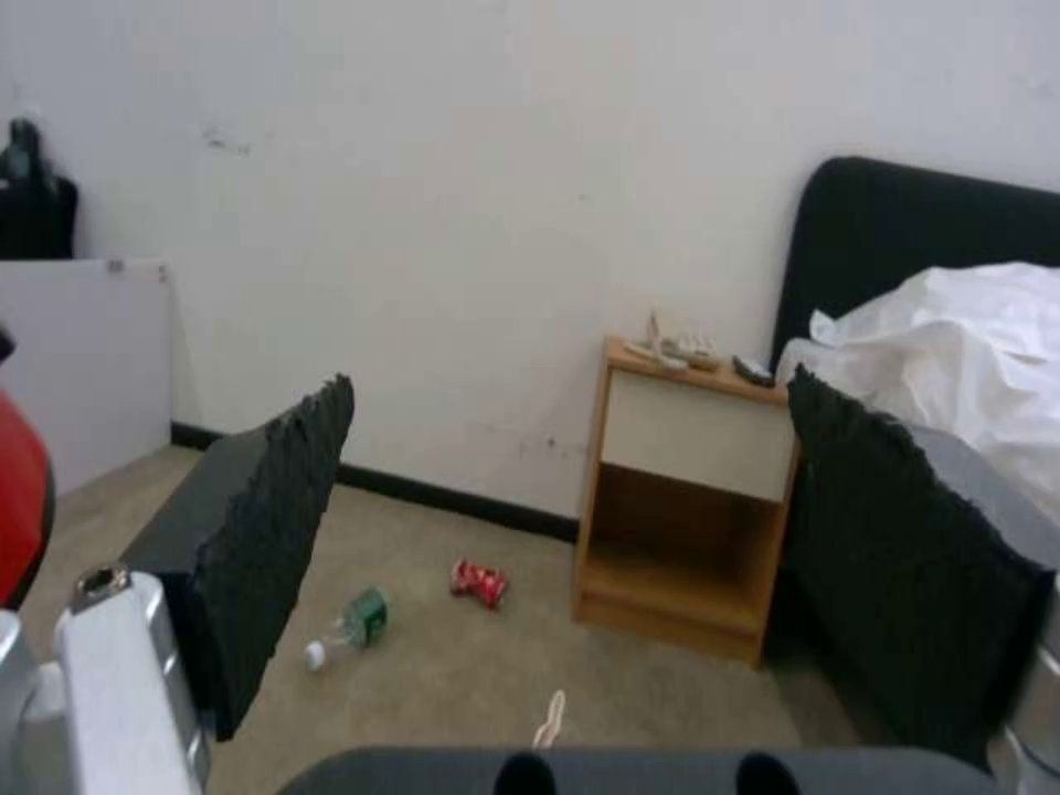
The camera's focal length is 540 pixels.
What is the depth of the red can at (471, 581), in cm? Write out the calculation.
True span ≈ 12.1 cm
Edge pixels: (450, 573), (503, 593)
Apparent span = √((503 - 450)² + (593 - 573)²) = 57 px
Distance = focal length × true span / apparent span = 540 × 12.1 / 57 = 114.6 cm
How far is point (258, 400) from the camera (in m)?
1.542
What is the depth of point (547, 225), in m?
1.395
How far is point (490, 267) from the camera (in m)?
1.425
